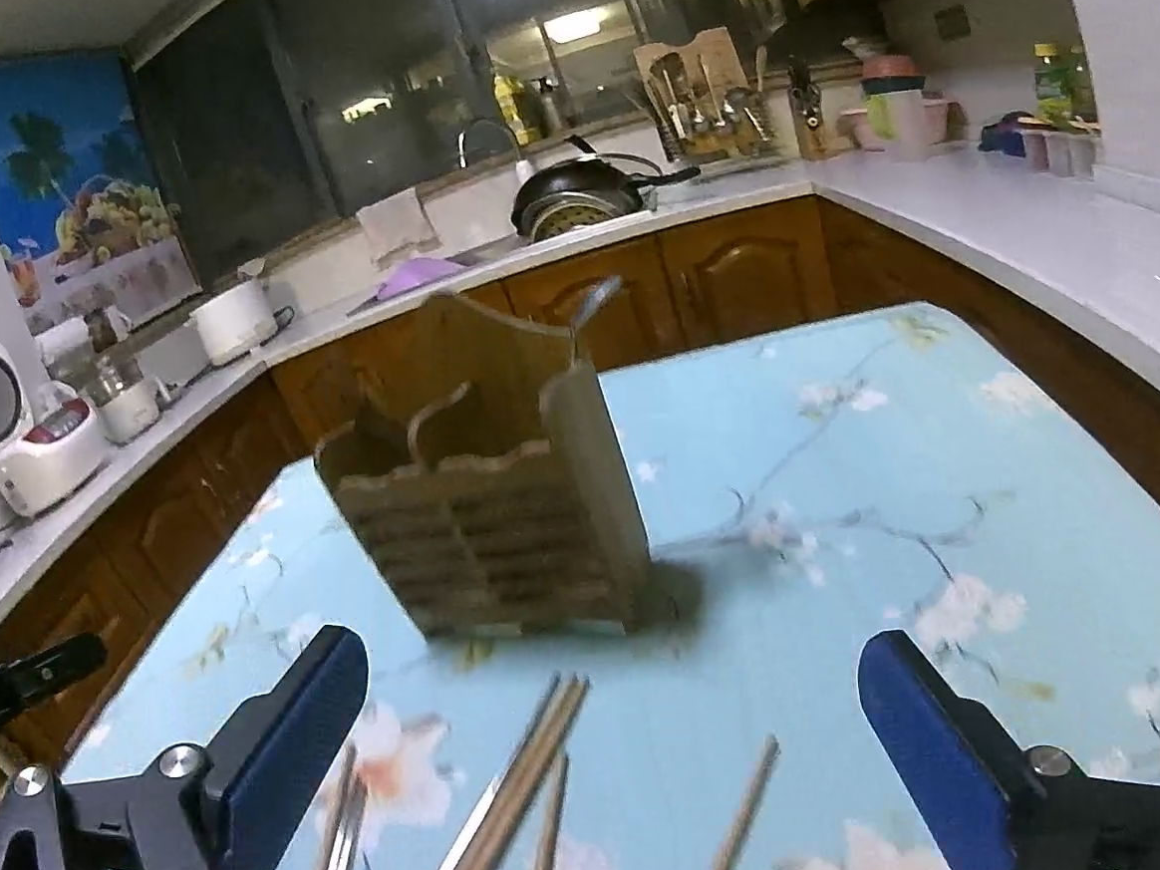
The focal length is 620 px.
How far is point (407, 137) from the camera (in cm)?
181.1
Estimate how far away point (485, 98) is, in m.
1.741
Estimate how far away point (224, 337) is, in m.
1.607
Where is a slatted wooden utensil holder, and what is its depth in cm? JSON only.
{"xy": [482, 485], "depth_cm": 29.0}
